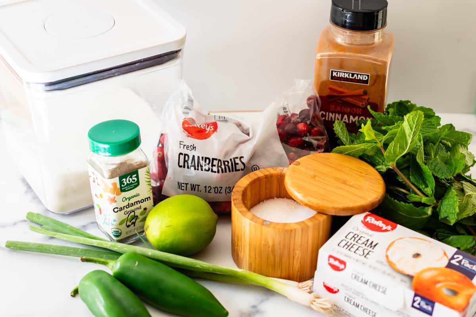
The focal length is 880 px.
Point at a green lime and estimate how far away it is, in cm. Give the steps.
Location: (181, 225)
Edges: (145, 230), (217, 218)
Span in the image = √((217 − 145)² + (230 − 218)²) = 73 px
Real span ≈ 6.2 cm
Distance from the camera = focal length × real span / span in the image = 880 × 6.2 / 73 = 74.7 cm
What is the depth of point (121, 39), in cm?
78.8
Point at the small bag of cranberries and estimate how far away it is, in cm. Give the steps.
Location: (230, 145)
Edges: (150, 167), (321, 119)
Span in the image = √((321 − 150)² + (167 − 119)²) = 178 px
Real span ≈ 16.2 cm
Distance from the camera = focal length × real span / span in the image = 880 × 16.2 / 178 = 80.1 cm
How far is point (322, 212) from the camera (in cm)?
72.6
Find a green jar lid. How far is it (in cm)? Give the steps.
Location: (114, 138)
Edges: (89, 140), (140, 134)
Span in the image = √((140 − 89)² + (140 − 134)²) = 51 px
Real span ≈ 4.3 cm
Distance from the camera = focal length × real span / span in the image = 880 × 4.3 / 51 = 74.2 cm
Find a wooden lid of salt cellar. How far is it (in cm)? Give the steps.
Location: (334, 184)
Edges: (285, 176), (384, 192)
Span in the image = √((384 − 285)² + (192 − 176)²) = 100 px
Real span ≈ 8.5 cm
Distance from the camera = focal length × real span / span in the image = 880 × 8.5 / 100 = 74.8 cm
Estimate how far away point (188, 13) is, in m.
0.91
